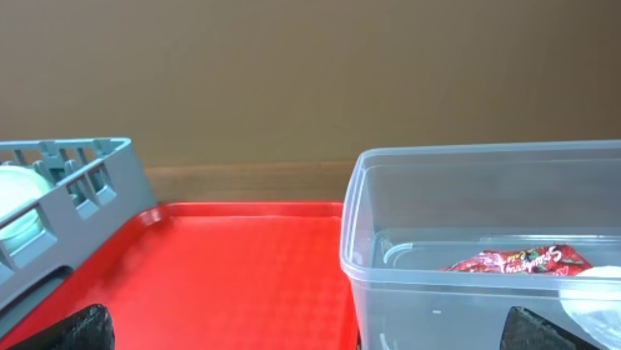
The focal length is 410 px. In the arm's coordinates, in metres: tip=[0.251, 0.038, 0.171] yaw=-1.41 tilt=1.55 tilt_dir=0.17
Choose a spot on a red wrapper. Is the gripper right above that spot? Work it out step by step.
Red wrapper: pixel (554, 259)
Going straight down, the gripper lands: below the image
Gap right in the image: about 0.192 m
Gap up in the image: about 0.212 m
Image right, in the arm's axes = (cos(yaw), sin(yaw)) = (cos(-1.41), sin(-1.41)) = (0.160, -0.987)
Image up, in the arm's axes = (-sin(yaw), cos(yaw)) = (0.987, 0.160)
Move = gap right * image right + gap up * image up = 0.192 * (0.160, -0.987) + 0.212 * (0.987, 0.160) = (0.240, -0.156) m
New position = tip + move = (0.251, 0.038) + (0.240, -0.156) = (0.491, -0.118) m
Distance to move = sqrt(0.240^2 + (-0.156)^2) = 0.286 m
Lined up (within 0.02 m)? 0.286 >= 0.02, so no
